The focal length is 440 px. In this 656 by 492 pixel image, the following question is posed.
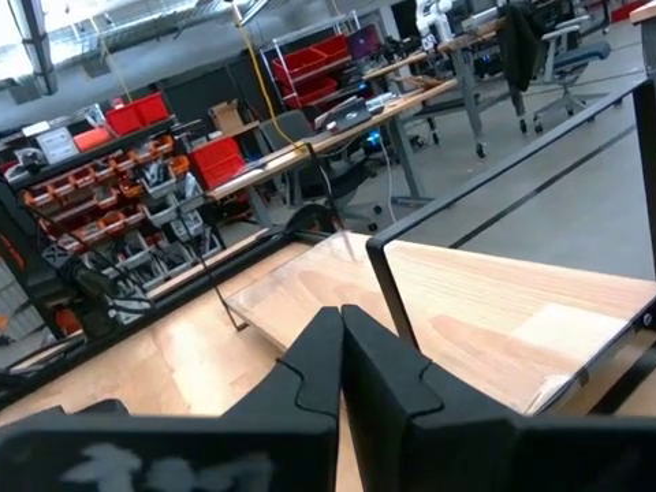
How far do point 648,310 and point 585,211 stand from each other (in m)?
2.473

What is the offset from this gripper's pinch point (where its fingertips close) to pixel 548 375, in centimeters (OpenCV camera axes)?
(12.7, 5.7, 16.0)

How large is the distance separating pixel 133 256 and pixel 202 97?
2.295 meters

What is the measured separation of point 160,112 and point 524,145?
9.897 ft

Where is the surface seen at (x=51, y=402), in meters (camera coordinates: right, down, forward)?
(-0.384, 0.217, 0.579)

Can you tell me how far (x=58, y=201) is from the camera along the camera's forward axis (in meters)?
2.171

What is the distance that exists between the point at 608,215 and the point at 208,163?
7.133 ft

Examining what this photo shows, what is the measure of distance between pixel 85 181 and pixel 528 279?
2.309m

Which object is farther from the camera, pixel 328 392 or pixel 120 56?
pixel 120 56

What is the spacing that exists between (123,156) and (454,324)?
7.385ft

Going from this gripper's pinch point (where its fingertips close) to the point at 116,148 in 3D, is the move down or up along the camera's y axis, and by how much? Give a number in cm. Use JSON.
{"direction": "up", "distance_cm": 50.7}

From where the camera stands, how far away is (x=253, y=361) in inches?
19.26

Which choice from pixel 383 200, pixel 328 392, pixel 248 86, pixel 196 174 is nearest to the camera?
pixel 328 392

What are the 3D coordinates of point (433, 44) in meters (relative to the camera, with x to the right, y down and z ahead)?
(0.872, -1.678, 3.753)

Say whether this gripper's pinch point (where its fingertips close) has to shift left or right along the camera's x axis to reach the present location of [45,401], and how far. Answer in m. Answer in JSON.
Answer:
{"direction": "left", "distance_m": 0.402}

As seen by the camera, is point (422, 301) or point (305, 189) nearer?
point (422, 301)

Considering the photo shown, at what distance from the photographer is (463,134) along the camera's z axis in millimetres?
4857

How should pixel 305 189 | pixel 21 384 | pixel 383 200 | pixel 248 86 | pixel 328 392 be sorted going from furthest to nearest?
1. pixel 248 86
2. pixel 383 200
3. pixel 305 189
4. pixel 21 384
5. pixel 328 392

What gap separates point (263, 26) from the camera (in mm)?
4542

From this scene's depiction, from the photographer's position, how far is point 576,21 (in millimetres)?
3707

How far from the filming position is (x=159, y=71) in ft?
14.711

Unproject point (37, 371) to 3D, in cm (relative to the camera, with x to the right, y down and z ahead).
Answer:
(-44.9, 19.3, 64.4)

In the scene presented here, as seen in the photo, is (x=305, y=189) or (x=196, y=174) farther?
(x=305, y=189)

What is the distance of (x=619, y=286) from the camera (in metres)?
0.321

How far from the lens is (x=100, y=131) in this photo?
214.9 cm

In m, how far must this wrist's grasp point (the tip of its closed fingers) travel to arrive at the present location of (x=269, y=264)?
0.673

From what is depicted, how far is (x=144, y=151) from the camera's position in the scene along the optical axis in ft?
7.265
